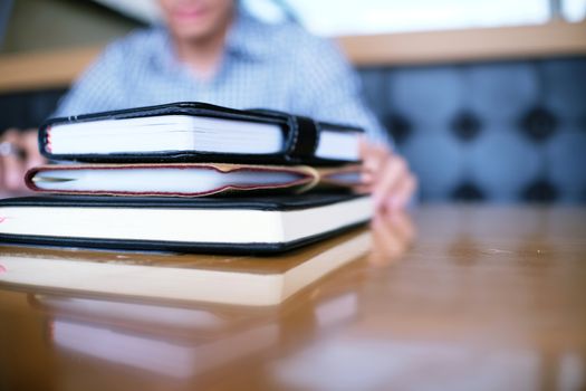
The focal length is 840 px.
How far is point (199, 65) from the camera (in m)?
1.212
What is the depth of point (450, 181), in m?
1.133
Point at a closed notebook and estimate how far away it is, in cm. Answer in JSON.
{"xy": [189, 180], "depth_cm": 55.5}
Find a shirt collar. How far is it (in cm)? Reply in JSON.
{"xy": [234, 41], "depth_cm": 116.2}
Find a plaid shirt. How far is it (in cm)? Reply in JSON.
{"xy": [236, 79], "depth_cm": 116.1}
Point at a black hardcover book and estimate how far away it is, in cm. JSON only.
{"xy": [200, 137], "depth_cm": 54.9}
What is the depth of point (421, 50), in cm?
111.7
